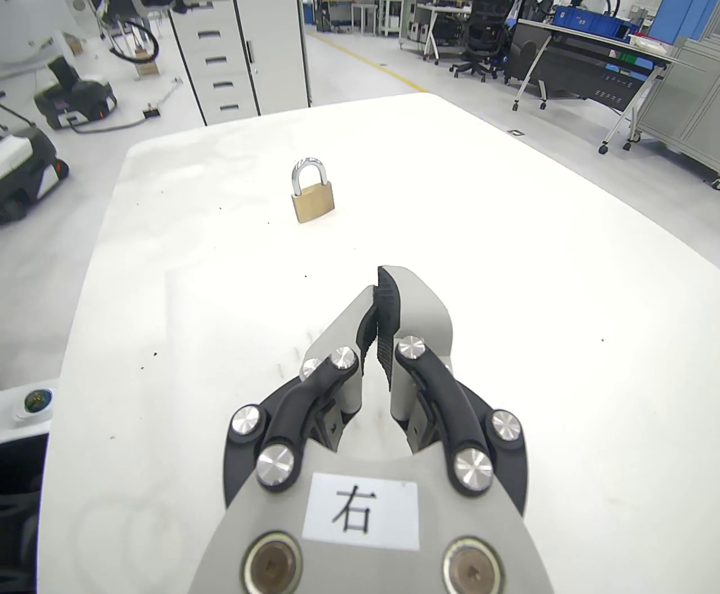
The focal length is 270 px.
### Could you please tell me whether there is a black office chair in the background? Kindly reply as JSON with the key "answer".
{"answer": "yes"}

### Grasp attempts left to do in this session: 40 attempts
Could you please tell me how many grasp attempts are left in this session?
There are 40 attempts left in this session.

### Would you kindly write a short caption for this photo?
A robot gripper reaches over a white table where a brass-coloured padlock stands.

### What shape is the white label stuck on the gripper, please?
The label is rectangular.

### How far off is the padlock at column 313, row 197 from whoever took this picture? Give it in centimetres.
28 cm

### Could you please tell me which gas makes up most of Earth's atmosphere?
Nitrogen makes up most of Earth's atmosphere.

